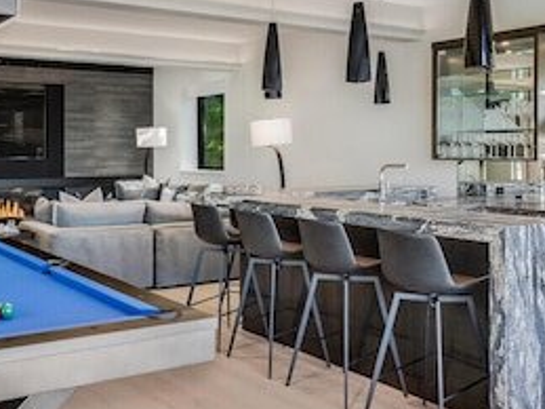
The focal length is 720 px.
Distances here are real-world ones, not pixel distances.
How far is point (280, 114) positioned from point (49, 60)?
3.61 metres

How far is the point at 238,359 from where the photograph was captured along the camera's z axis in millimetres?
4838

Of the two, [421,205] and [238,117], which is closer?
[421,205]

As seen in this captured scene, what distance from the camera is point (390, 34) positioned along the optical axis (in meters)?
8.08

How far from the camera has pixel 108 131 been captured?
37.3ft

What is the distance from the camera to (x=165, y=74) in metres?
12.0

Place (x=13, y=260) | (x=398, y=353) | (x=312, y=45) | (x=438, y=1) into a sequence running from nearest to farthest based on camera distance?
(x=13, y=260) < (x=398, y=353) < (x=438, y=1) < (x=312, y=45)

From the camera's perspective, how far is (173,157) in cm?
1235

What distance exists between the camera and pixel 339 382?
14.6ft

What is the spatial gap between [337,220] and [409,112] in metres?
4.56

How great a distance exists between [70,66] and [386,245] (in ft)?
27.5

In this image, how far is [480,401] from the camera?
13.0 feet

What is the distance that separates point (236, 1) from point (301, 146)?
3.53 metres

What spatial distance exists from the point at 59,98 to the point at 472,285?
8.56 metres

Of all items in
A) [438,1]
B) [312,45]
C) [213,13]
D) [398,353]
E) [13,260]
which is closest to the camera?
[13,260]

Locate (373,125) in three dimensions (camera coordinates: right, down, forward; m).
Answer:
(1.15, -0.95, 8.87)

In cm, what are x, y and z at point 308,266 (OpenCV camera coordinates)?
(19, 36, 435)

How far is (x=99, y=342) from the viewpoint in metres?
2.12

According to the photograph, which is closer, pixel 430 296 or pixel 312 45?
pixel 430 296

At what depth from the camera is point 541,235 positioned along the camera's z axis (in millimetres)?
3584

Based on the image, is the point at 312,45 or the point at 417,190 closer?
the point at 417,190

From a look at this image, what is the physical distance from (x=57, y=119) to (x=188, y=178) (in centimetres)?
255

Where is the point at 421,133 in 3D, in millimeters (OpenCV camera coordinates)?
(1589, -789, 8332)
